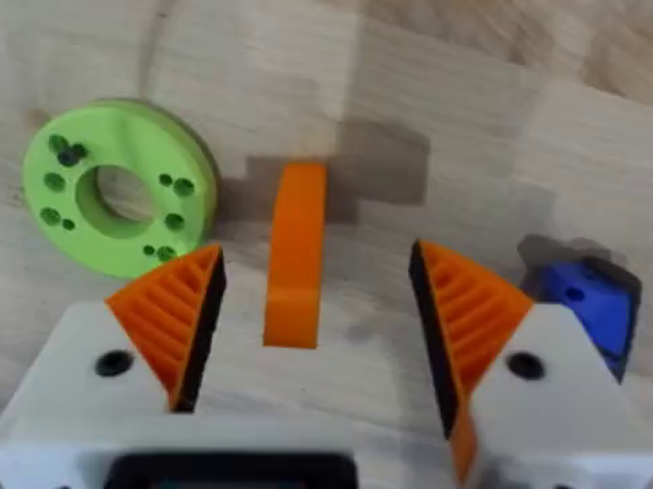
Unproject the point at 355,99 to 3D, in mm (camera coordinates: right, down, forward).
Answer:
(13, -65, 223)

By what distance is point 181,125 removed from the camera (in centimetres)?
23.0

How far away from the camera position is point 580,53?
21.2 cm

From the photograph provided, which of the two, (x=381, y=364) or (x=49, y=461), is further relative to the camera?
(x=381, y=364)

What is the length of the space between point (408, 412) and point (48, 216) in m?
0.236

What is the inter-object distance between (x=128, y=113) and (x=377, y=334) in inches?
6.92

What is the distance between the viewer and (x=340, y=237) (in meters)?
0.257

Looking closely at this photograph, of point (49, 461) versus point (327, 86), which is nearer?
point (49, 461)

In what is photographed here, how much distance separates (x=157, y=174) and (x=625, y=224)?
22.6 cm

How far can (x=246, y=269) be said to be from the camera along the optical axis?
0.268m

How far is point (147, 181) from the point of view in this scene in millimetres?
223

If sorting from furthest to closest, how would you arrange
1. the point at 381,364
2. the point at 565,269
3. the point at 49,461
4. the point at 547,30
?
1. the point at 381,364
2. the point at 565,269
3. the point at 547,30
4. the point at 49,461

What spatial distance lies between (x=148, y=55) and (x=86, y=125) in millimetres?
41

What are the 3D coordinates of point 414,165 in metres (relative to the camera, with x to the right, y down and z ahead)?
(0.041, -0.038, 0.237)

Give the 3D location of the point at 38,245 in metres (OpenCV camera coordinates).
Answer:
(-0.157, 0.000, 0.264)

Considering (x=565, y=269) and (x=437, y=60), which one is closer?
(x=437, y=60)

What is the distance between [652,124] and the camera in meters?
0.226

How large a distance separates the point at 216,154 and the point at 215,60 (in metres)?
0.043

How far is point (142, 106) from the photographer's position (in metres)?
0.221

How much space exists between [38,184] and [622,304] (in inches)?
10.73

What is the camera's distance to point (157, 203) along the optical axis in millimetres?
228

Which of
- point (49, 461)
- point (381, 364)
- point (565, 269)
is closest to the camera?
point (49, 461)

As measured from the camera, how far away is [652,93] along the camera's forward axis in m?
0.219
